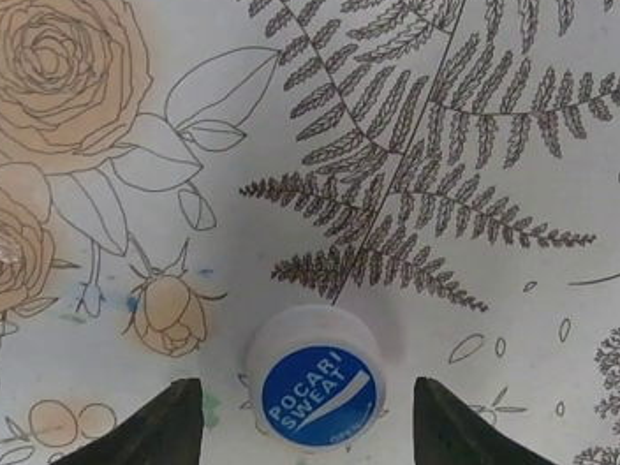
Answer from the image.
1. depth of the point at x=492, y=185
14.9 cm.
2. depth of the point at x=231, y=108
14.1 cm.
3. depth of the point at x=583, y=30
14.2 cm.
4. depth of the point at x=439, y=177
14.8 cm.
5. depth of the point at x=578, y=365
16.3 cm.
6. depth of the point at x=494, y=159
14.7 cm.
